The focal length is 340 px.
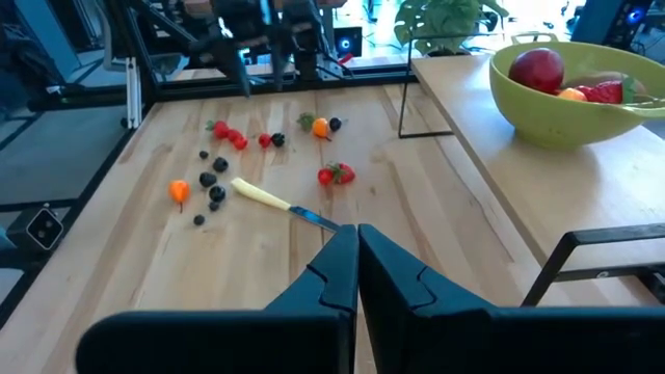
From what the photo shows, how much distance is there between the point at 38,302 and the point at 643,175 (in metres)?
0.645

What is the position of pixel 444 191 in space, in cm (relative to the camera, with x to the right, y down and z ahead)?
(17.4, 1.0, 50.9)

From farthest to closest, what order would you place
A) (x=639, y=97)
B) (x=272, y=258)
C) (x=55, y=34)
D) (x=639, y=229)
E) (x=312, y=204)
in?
1. (x=55, y=34)
2. (x=312, y=204)
3. (x=272, y=258)
4. (x=639, y=97)
5. (x=639, y=229)

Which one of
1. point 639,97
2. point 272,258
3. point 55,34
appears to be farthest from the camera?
point 55,34

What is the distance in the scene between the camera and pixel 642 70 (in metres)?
0.293

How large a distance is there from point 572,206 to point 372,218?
245mm

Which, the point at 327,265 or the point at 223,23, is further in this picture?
the point at 223,23

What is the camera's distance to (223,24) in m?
0.453

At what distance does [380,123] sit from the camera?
26.20 inches

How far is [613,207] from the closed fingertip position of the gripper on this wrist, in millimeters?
274

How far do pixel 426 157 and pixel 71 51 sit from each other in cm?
375.7

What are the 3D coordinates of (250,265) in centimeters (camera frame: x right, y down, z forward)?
(-9.8, 10.0, 42.1)

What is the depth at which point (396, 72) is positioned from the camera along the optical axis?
32.05 inches

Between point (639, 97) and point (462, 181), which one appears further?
point (462, 181)

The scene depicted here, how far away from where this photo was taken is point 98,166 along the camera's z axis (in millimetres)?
590

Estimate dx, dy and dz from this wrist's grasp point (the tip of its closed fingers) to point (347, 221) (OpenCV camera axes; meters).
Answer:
(0.015, 0.032, 0.361)

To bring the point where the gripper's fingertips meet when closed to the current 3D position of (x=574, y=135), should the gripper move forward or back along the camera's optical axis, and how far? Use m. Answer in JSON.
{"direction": "forward", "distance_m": 0.179}

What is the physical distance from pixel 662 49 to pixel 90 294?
12.969 ft

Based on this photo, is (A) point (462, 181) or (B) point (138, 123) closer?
(A) point (462, 181)

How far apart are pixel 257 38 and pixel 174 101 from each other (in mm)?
405

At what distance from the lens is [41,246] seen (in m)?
0.428

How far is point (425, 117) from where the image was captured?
0.672 metres

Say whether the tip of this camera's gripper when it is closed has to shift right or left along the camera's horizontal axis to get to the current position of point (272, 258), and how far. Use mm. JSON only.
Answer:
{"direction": "left", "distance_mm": 82}

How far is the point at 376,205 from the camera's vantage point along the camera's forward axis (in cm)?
49.3

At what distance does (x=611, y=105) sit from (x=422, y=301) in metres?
0.280

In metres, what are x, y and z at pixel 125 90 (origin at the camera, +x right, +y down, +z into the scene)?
(-0.477, -0.220, 0.781)

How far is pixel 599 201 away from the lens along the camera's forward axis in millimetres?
277
